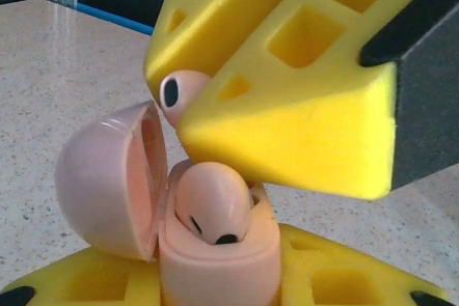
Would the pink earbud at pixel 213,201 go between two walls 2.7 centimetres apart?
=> Yes.
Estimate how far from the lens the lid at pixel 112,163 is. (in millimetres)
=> 60 millimetres.
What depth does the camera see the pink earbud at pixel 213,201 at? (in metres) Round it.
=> 0.06 metres.
